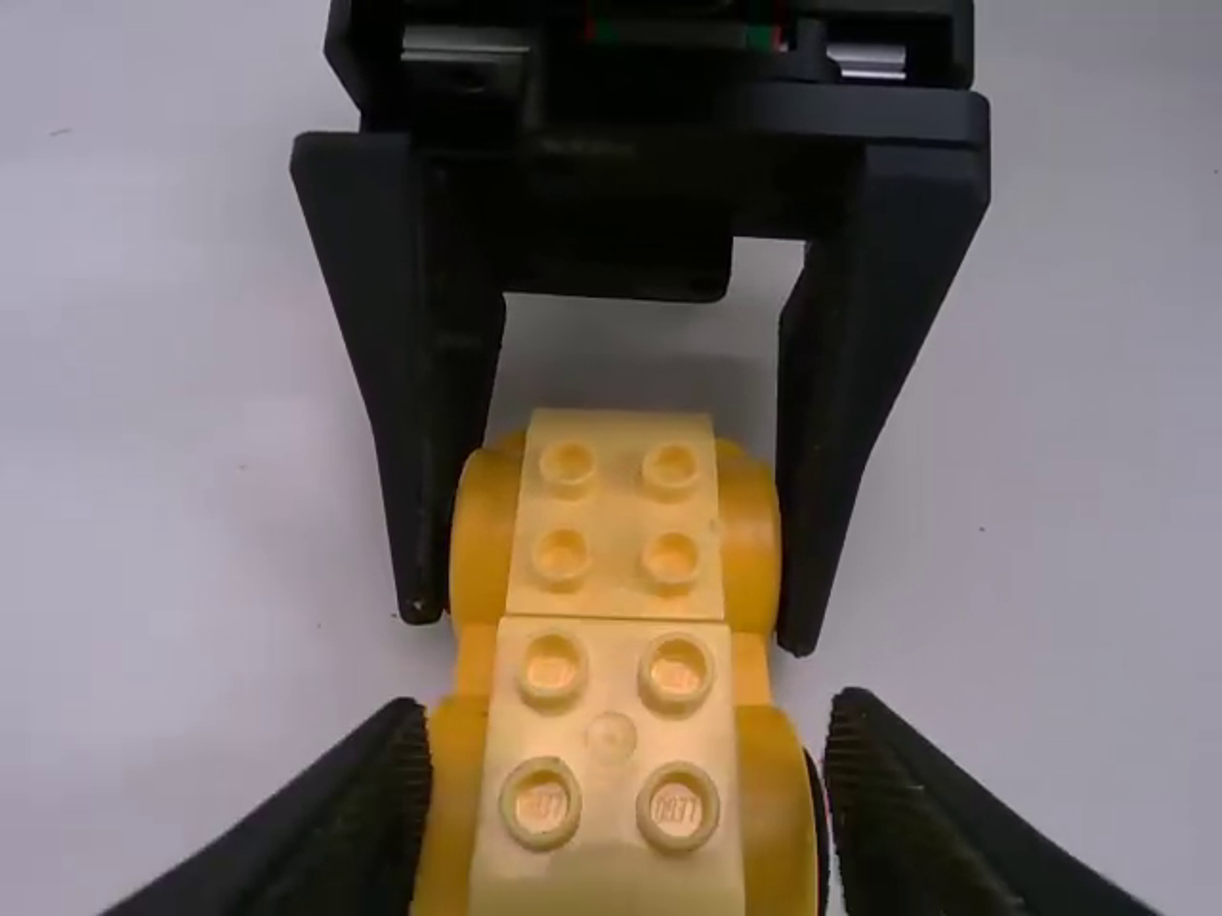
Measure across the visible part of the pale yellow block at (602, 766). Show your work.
Real span ≈ 3.2 cm
Edge pixels: (484, 766), (737, 766)
Span in pixels = 737 - 484 = 253 px
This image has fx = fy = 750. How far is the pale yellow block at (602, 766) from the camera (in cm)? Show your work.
Distance = focal length · real span / span in pixels = 750 · 3.2 / 253 = 9.5 cm
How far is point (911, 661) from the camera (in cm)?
14.5
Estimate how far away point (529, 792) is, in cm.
9.0
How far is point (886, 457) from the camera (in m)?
0.173
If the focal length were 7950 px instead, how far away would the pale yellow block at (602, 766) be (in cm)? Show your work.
Distance = focal length · real span / span in pixels = 7950 · 3.2 / 253 = 100.6 cm
